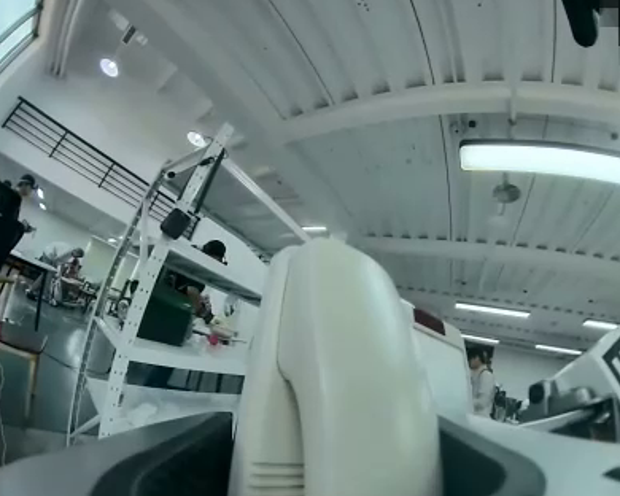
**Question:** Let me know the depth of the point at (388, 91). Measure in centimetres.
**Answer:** roughly 146 centimetres

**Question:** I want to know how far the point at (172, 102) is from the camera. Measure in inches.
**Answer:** roughly 224 inches

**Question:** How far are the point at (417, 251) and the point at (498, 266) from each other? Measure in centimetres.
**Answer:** roughly 118 centimetres

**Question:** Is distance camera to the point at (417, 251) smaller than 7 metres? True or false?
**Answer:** true

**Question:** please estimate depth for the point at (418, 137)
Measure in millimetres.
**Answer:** roughly 1691 millimetres

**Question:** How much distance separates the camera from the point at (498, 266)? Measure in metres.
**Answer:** roughly 2.69 metres

